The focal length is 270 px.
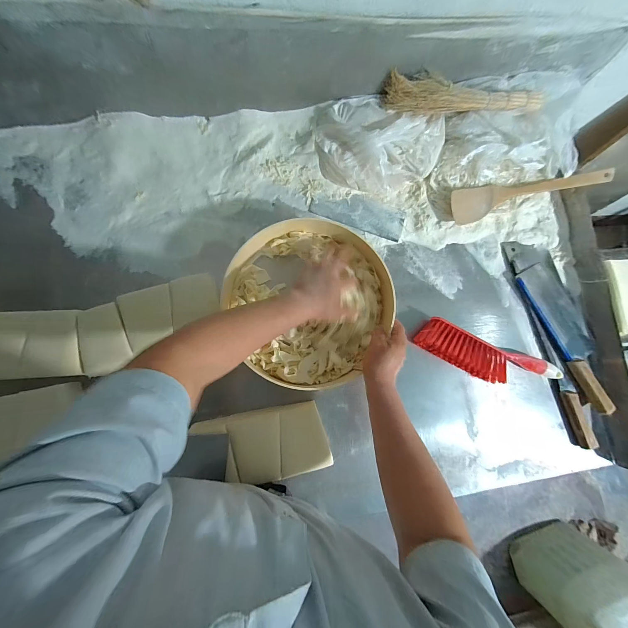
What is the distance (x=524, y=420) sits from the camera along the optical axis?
55.1cm

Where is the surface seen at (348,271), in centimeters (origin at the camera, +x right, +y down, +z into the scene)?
(6.3, -7.9, 50.4)

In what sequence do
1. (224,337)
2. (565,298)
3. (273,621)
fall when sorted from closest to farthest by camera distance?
1. (273,621)
2. (224,337)
3. (565,298)

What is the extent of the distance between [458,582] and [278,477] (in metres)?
0.271

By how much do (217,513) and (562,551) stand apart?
160.1 cm

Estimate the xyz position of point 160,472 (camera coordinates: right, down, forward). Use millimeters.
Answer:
(-123, 127, 218)

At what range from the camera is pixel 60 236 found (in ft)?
1.599

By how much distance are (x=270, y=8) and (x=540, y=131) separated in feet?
1.720

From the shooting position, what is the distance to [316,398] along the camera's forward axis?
0.507 meters

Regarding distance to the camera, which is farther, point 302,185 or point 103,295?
point 302,185

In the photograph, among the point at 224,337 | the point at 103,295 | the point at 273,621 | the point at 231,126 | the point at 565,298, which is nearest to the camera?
the point at 273,621

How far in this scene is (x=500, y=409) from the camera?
0.545 metres

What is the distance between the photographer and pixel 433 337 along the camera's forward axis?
506 millimetres

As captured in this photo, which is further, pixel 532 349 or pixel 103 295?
pixel 532 349

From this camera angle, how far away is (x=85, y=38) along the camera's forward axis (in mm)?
394

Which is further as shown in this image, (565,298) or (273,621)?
(565,298)

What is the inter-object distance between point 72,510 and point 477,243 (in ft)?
2.326

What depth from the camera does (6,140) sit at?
50.3 cm

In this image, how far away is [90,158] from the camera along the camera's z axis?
0.507m

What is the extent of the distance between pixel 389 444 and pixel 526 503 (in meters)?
1.402

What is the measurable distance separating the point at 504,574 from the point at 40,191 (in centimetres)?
196.2

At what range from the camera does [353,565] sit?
242 millimetres

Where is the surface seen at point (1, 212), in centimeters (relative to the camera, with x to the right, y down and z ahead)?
(-54.8, -17.8, 47.7)
